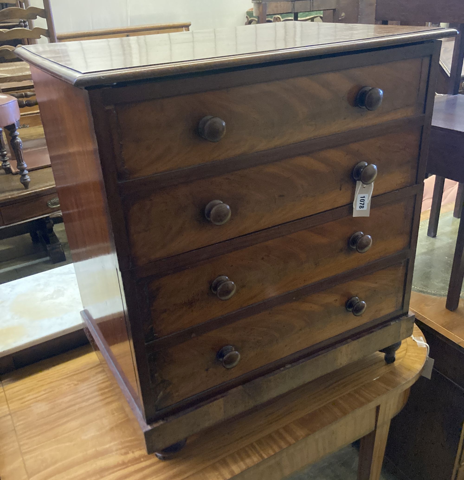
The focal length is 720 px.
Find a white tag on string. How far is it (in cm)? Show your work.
Location: (428, 359)
Edge pixels: (419, 336), (430, 378)
Apparent size = √((430 - 419)² + (378 - 336)²) = 43 px
Real size ≈ 8.7 cm
Depth = focal length · real size / apparent size = 720 · 8.7 / 43 = 145.7 cm
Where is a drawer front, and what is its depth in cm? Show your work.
Location: (260, 115)
Edge pixels: (116, 144), (426, 81)
Apparent size = √((426 - 116)² + (144 - 81)²) = 316 px
Real size ≈ 45.1 cm
Depth = focal length · real size / apparent size = 720 · 45.1 / 316 = 102.8 cm
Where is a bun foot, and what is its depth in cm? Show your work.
Location: (171, 450)
Edge pixels: (157, 458), (186, 442)
Apparent size = √((186 - 157)² + (458 - 442)²) = 33 px
Real size ≈ 5.4 cm
Depth = focal length · real size / apparent size = 720 · 5.4 / 33 = 117.8 cm
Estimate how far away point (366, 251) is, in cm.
123.6
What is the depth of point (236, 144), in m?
1.03
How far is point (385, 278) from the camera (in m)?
1.28
